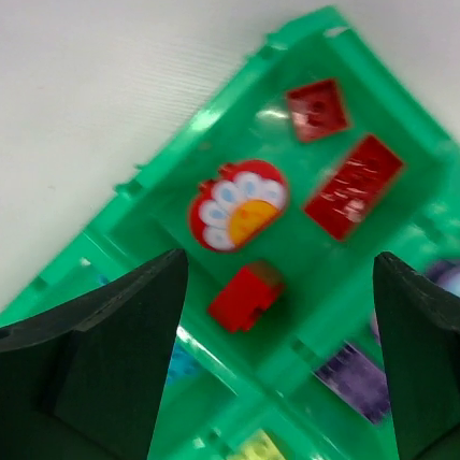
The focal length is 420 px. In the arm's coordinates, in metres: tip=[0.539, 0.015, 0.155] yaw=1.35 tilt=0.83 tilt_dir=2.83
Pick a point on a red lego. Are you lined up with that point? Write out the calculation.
Red lego: at (347, 197)
Going straight down, the gripper lands at: (265, 227)
Offset right in the image ≈ 0.049 m
Offset up in the image ≈ 0.020 m
Image right, in the arm's axes = (cos(yaw), sin(yaw)) = (cos(1.35), sin(1.35)) = (0.219, 0.976)
Image up, in the arm's axes = (-sin(yaw), cos(yaw)) = (-0.976, 0.219)
Move = offset right × image right + offset up × image up = 0.049 × (0.219, 0.976) + 0.020 × (-0.976, 0.219) = (-0.009, 0.052) m
Target = tip + move = (0.539, 0.015) + (-0.009, 0.052) = (0.530, 0.067) m
Length of the move = √((-0.009)² + 0.052²) = 0.053 m
Lined up (within 0.02 m)? 0.053 ≥ 0.02, so no
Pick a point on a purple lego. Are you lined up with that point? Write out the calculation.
Purple lego: at (350, 374)
Going straight down, the gripper lands at: (265, 227)
Offset right in the image ≈ 0.054 m
Offset up in the image ≈ -0.094 m
Image right, in the arm's axes = (cos(yaw), sin(yaw)) = (cos(1.35), sin(1.35)) = (0.219, 0.976)
Image up, in the arm's axes = (-sin(yaw), cos(yaw)) = (-0.976, 0.219)
Move = offset right × image right + offset up × image up = 0.054 × (0.219, 0.976) + (-0.094) × (-0.976, 0.219) = (0.104, 0.032) m
Target = tip + move = (0.539, 0.015) + (0.104, 0.032) = (0.643, 0.047) m
Length of the move = √(0.104² + 0.032²) = 0.109 m
Lined up (within 0.02 m)? 0.109 ≥ 0.02, so no
